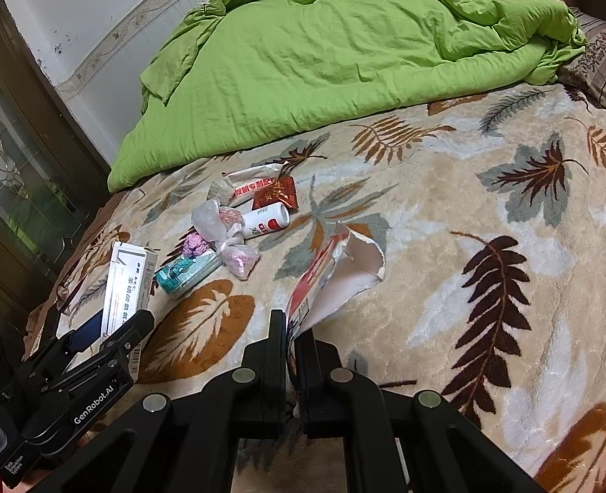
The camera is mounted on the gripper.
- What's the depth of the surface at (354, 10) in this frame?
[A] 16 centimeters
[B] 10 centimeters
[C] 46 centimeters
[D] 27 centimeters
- C
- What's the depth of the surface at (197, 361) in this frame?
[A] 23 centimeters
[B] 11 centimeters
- A
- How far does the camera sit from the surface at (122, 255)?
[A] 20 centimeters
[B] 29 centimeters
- A
